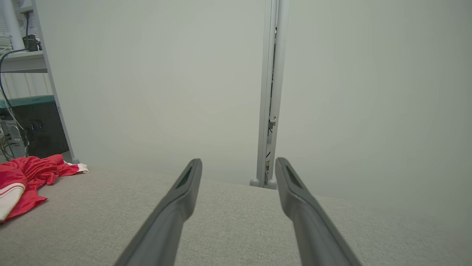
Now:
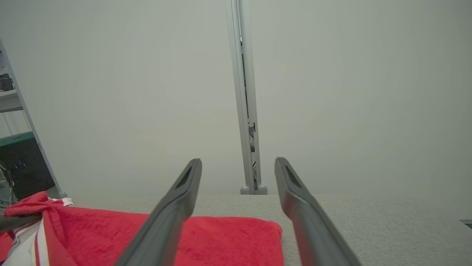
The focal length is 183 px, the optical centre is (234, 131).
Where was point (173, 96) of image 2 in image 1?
[197, 79]
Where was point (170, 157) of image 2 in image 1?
[185, 140]
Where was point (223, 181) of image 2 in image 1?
[233, 171]
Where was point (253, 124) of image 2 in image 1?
[273, 118]
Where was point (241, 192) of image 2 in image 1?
[251, 184]
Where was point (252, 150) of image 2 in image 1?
[268, 144]
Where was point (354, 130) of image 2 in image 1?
[377, 139]
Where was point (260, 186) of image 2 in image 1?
[270, 181]
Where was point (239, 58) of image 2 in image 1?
[269, 48]
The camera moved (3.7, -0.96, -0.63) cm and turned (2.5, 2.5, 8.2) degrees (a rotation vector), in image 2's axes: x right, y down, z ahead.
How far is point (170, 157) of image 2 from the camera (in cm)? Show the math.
Match in image 1: (185, 140)
Lens distortion: small
Corrected for the turn = (185, 140) rotated by (-2.5, -2.5, -8.2) degrees = (179, 156)
Disparity in x = 179 - 170 = 9 px, too small to triangulate
Estimated depth ≈ 76.0 cm
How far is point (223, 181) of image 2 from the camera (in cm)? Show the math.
Match in image 1: (233, 171)
Lens distortion: small
Corrected for the turn = (233, 171) rotated by (-2.5, -2.5, -8.2) degrees = (231, 180)
Disparity in x = 231 - 223 = 8 px, too small to triangulate
Estimated depth ≈ 75.7 cm
